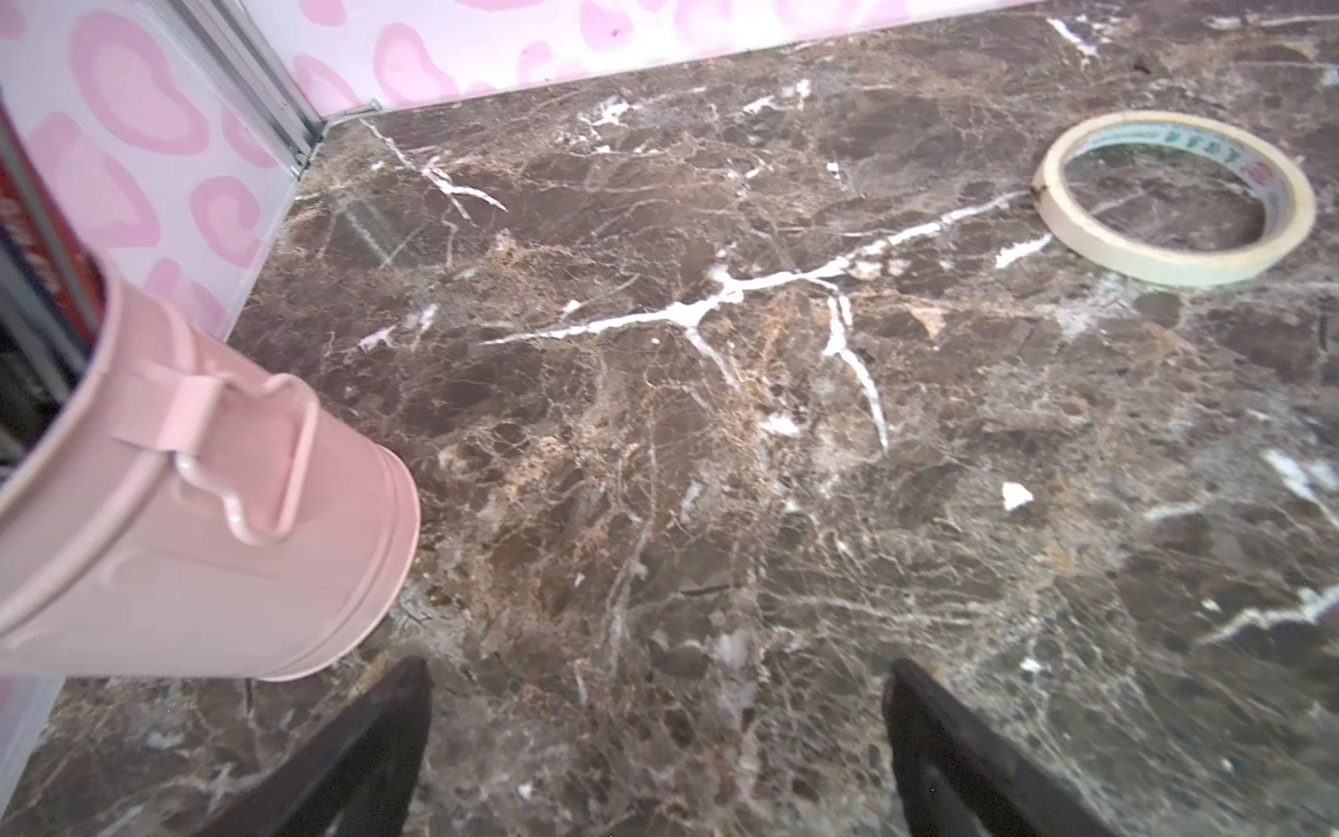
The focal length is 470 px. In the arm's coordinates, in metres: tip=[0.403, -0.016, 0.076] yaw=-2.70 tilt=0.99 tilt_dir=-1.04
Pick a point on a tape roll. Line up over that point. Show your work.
Tape roll: at (1164, 266)
Spot straight below the gripper: (681, 689)
Gap right in the image ≈ 0.198 m
Gap up in the image ≈ 0.138 m
Image right, in the arm's axes = (cos(yaw), sin(yaw)) = (cos(-2.70), sin(-2.70)) = (-0.904, -0.427)
Image up, in the arm's axes = (-sin(yaw), cos(yaw)) = (0.427, -0.904)
Move = gap right × image right + gap up × image up = 0.198 × (-0.904, -0.427) + 0.138 × (0.427, -0.904) = (-0.120, -0.209) m
Target = tip + move = (0.403, -0.016) + (-0.120, -0.209) = (0.283, -0.225) m
Length of the move = √((-0.120)² + (-0.209)²) = 0.241 m
Already lined up (within 0.02 m)? 0.241 ≥ 0.02, so no
